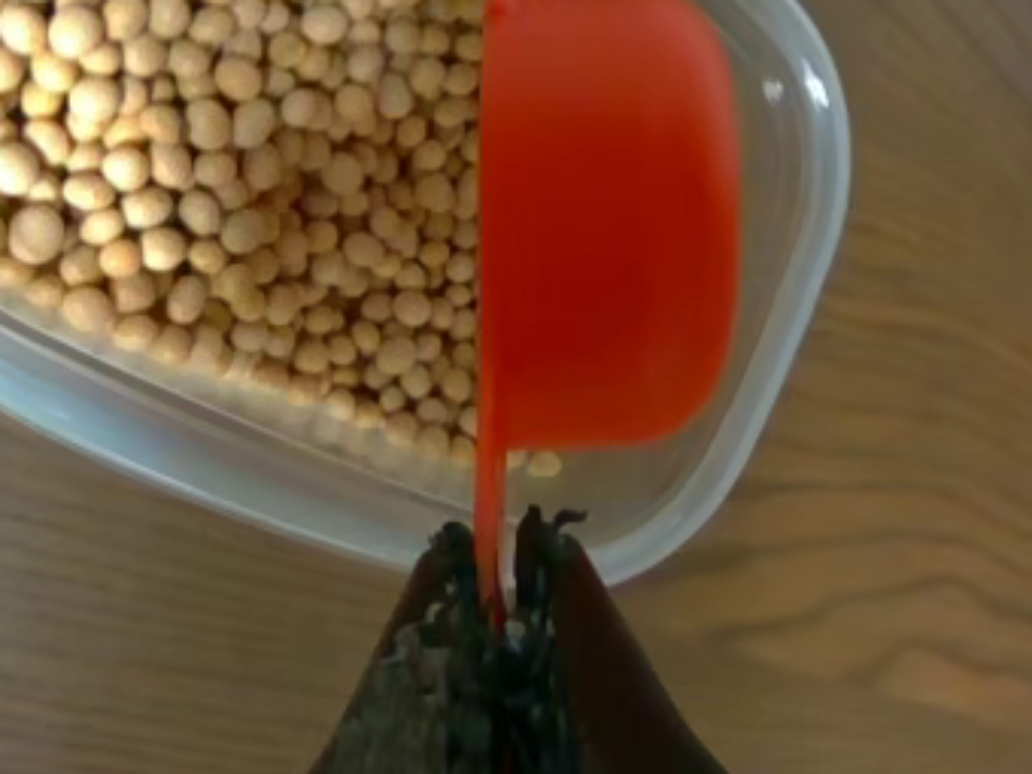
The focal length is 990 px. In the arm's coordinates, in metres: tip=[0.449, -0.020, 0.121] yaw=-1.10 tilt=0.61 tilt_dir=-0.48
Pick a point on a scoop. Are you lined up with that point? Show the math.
Scoop: pixel (608, 129)
Spot straight below the gripper: (260, 452)
Error right in the picture ≈ 0.019 m
Error up in the picture ≈ 0.048 m
Picture right, in the arm's axes = (cos(yaw), sin(yaw)) = (cos(-1.10), sin(-1.10)) = (0.454, -0.891)
Picture up, in the arm's axes = (-sin(yaw), cos(yaw)) = (0.891, 0.454)
Move = error right * picture right + error up * picture up = 0.019 * (0.454, -0.891) + 0.048 * (0.891, 0.454) = (0.051, 0.005) m
Goal = tip + move = (0.449, -0.020) + (0.051, 0.005) = (0.500, -0.015) m
Distance to move = sqrt(0.051^2 + 0.005^2) = 0.051 m
Lined up (within 0.02 m)? 0.051 >= 0.02, so no
